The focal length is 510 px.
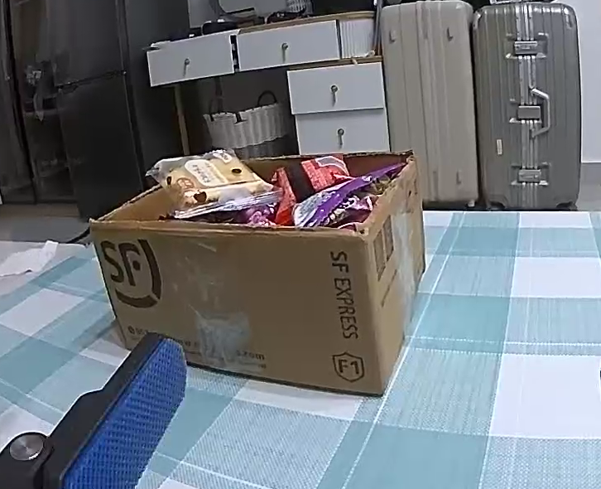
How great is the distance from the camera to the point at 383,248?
0.279 metres

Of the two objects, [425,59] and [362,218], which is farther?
[425,59]

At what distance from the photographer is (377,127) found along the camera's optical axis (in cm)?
178.5

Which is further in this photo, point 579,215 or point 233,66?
point 233,66

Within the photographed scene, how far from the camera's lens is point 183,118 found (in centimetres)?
215.5

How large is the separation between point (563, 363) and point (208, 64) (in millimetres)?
1904

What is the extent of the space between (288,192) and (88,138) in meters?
2.309

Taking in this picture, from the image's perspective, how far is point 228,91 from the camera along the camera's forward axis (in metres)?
2.033

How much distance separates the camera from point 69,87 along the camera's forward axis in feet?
7.471

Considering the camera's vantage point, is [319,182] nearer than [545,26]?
Yes

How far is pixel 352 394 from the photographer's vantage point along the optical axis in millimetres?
291

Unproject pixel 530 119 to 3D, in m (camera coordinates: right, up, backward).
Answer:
(0.769, 0.418, -1.552)

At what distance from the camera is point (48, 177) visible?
2.637 meters

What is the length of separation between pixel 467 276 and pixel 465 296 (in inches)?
1.43

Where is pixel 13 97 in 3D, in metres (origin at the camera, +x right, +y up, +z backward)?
(-1.720, 0.791, -2.548)

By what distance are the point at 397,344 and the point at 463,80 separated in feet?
4.951

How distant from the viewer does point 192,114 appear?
7.169 ft

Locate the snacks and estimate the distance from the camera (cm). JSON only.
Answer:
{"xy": [280, 193], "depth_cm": 32.8}
